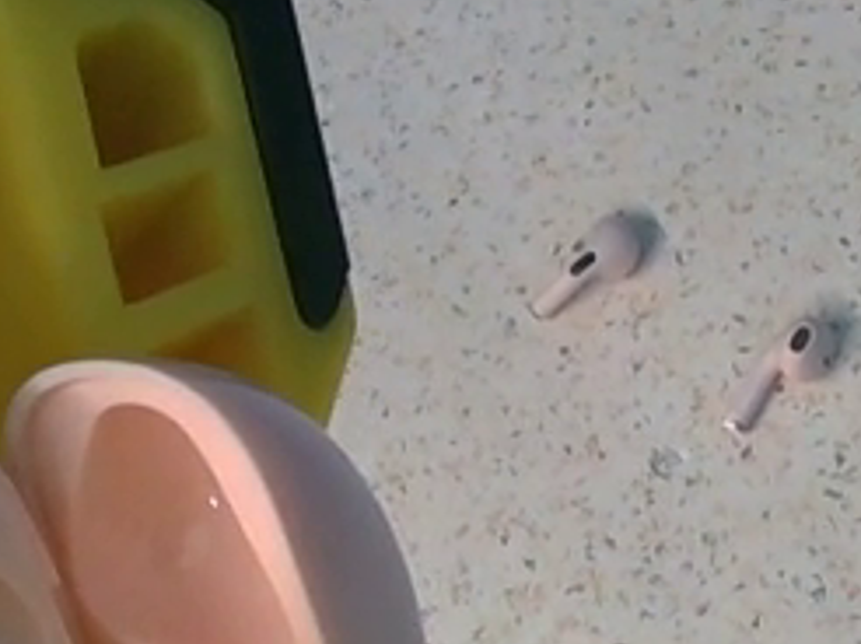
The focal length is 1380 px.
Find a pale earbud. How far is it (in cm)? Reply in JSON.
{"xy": [803, 351], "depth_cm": 31.2}
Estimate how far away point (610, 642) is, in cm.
32.2
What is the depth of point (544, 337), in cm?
35.8
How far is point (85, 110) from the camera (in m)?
0.10
